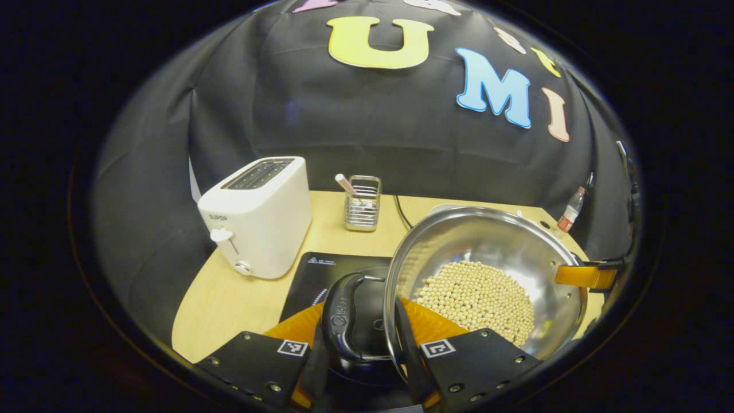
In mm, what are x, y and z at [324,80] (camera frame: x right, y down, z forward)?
(-122, -436, 402)

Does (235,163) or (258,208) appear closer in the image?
(258,208)

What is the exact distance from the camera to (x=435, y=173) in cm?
59.2

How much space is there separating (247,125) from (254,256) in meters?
0.514

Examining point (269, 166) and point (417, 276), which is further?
point (269, 166)

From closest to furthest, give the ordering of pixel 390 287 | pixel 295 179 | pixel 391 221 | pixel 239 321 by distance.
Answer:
pixel 390 287 < pixel 239 321 < pixel 295 179 < pixel 391 221

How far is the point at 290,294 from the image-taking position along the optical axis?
0.224 m

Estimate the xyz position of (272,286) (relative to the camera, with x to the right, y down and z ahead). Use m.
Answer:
(-0.165, 0.151, 0.268)

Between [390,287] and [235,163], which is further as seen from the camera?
[235,163]

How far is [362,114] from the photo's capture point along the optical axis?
1.552 ft

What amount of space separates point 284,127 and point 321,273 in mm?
497

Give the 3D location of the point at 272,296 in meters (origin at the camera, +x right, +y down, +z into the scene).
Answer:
(-0.160, 0.165, 0.250)

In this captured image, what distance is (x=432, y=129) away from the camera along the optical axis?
0.502 m

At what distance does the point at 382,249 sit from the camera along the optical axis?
0.386 meters

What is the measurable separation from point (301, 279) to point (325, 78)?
580 mm

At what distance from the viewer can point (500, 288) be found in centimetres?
18.3

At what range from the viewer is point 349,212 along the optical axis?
0.425 meters

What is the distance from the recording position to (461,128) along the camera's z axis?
0.492m

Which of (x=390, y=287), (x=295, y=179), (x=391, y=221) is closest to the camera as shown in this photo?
(x=390, y=287)

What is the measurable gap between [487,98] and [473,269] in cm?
63.1

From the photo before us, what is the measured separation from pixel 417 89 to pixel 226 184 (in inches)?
22.20

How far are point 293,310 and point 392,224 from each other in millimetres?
330

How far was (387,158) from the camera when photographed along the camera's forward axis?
55.6 centimetres
